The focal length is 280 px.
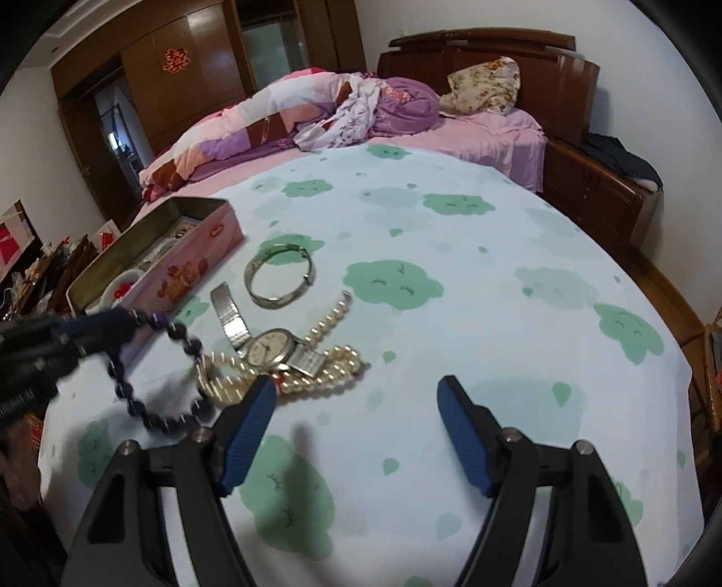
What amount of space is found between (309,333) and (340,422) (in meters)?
0.063

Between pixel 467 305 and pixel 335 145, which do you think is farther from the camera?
pixel 335 145

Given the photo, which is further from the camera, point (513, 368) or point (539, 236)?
point (539, 236)

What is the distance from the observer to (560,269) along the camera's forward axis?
16.4 centimetres

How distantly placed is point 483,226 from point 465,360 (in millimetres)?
132

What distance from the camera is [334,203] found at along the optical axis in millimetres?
280

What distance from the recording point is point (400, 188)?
0.278 metres

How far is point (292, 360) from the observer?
154mm

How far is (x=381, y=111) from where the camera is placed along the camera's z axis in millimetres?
880

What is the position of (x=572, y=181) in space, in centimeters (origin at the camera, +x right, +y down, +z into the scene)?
(94.4, -54.2, 80.5)

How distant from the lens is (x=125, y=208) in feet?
8.331

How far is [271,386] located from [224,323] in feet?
0.346

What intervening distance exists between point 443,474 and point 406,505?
0.022 m

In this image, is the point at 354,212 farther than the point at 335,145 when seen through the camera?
No

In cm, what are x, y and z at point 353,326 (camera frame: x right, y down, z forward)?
(0.1, 1.1, 17.3)

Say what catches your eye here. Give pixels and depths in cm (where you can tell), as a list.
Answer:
- open pink tin box (199, 267): 23.5 cm
- silver bangle (280, 276)
- wristwatch (269, 348): 16.3 cm
- bracelet (195, 347)
- pearl necklace (325, 366)

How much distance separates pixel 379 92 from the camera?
2.872 feet

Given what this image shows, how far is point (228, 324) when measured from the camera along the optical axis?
0.193 metres
